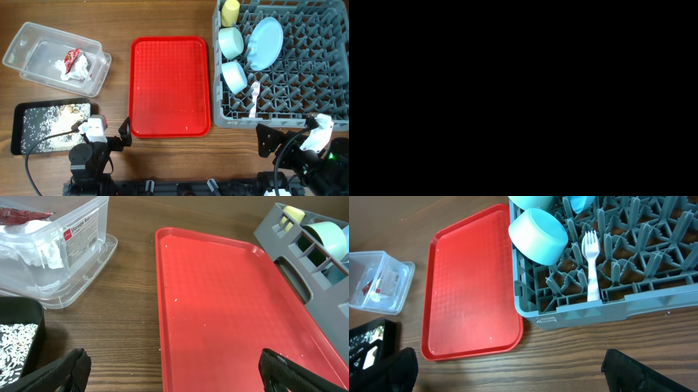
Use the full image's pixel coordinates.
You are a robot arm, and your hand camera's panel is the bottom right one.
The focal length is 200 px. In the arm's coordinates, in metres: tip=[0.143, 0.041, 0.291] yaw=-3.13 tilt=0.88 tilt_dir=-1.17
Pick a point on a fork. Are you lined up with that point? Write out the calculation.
Fork: pixel (592, 262)
Where the gripper would land if lowered straight down: (582, 360)
Offset right in the image ~ 0.043 m
Offset up in the image ~ 0.167 m
Image right, in the arm's axes = (cos(yaw), sin(yaw)) = (cos(-3.13), sin(-3.13)) = (-1.000, -0.012)
Image up, in the arm's axes = (-sin(yaw), cos(yaw)) = (0.012, -1.000)
Move = offset right * image right + offset up * image up = 0.043 * (-1.000, -0.012) + 0.167 * (0.012, -1.000) = (-0.041, -0.168) m
New position = tip + move = (0.143, 0.041) + (-0.041, -0.168) = (0.102, -0.127) m
Distance to move = sqrt((-0.041)**2 + (-0.168)**2) = 0.173 m
Lined up (within 0.02 m)? 0.173 >= 0.02, so no
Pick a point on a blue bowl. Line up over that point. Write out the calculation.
Blue bowl: pixel (538, 227)
Where the gripper would land if lowered straight down: (582, 360)
Offset right in the image ~ -0.032 m
Offset up in the image ~ 0.208 m
Image right, in the arm's axes = (cos(yaw), sin(yaw)) = (cos(-3.13), sin(-3.13)) = (-1.000, -0.012)
Image up, in the arm's axes = (-sin(yaw), cos(yaw)) = (0.012, -1.000)
Move = offset right * image right + offset up * image up = -0.032 * (-1.000, -0.012) + 0.208 * (0.012, -1.000) = (0.034, -0.208) m
New position = tip + move = (0.143, 0.041) + (0.034, -0.208) = (0.177, -0.167) m
Distance to move = sqrt(0.034**2 + (-0.208)**2) = 0.211 m
Already lined up (within 0.02 m)? 0.211 >= 0.02, so no
